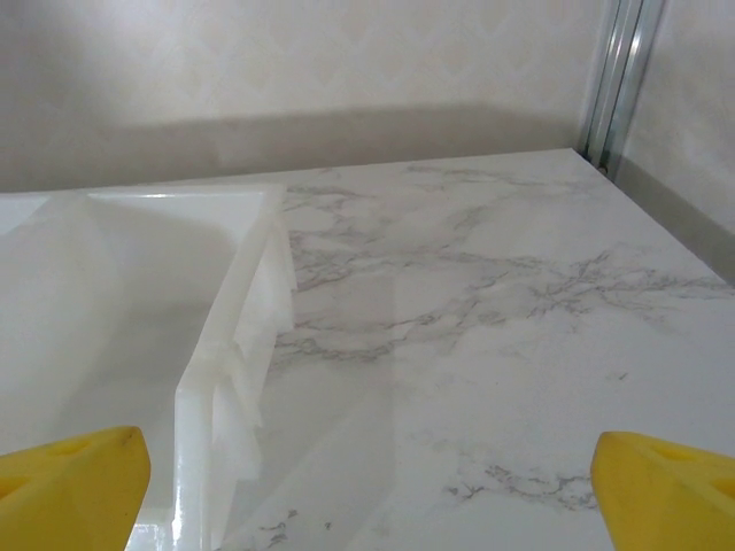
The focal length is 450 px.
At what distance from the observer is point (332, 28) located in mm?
405

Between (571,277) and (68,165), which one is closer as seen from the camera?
(571,277)

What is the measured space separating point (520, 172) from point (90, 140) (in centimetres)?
42.3

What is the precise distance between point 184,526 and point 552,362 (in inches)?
7.41

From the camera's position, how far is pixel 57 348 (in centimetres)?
22.6

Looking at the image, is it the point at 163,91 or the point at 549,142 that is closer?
the point at 163,91

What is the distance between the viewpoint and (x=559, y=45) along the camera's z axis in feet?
1.41

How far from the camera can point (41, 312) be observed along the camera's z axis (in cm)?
21.7

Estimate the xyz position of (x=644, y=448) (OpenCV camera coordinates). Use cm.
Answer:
(5.0, 3.0, 8.0)

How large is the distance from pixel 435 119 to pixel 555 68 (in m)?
0.12

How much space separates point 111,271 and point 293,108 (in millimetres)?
258

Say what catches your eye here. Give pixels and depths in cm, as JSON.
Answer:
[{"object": "tray wall", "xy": [230, 344], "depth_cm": 15.5}]

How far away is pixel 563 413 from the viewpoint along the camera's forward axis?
213 millimetres

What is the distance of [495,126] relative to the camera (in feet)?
1.55

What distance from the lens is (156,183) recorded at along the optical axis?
1.566 feet

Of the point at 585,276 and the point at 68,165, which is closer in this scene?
the point at 585,276

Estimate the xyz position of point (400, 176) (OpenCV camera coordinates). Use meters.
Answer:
(0.031, -0.098, 0.431)

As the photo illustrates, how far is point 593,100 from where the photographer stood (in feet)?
1.51
